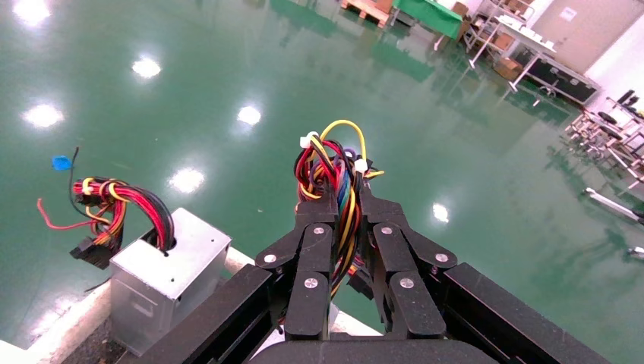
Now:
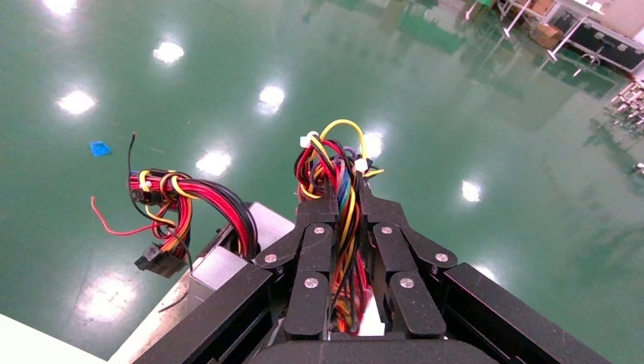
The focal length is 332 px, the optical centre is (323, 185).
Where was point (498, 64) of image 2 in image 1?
[465, 92]
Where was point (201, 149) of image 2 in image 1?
[168, 166]
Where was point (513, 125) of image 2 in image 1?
[478, 150]
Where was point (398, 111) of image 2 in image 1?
[367, 133]
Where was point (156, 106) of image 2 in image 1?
[125, 123]
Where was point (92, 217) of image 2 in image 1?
[49, 231]
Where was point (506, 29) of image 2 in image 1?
[472, 61]
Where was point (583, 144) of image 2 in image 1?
[542, 169]
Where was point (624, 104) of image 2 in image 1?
[576, 133]
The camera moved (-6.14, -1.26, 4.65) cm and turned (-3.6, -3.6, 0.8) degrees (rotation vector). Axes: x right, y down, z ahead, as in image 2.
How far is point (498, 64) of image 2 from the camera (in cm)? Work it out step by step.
Same point in image 1: (465, 92)
Lens distortion: small
With the camera's turn undone = (465, 92) rotated by (3.6, 3.6, -0.8) degrees = (492, 64)
Parallax in x = 492 - 498 = -6 px, too small to triangulate
Depth by eye: about 404.6 cm
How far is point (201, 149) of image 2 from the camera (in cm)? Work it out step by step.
Same point in image 1: (168, 166)
Lens distortion: small
With the camera's turn undone = (168, 166) rotated by (3.6, 3.6, -0.8) degrees = (192, 148)
Parallax in x = 192 - 201 = -9 px, too small to triangulate
Depth by eye: about 153.3 cm
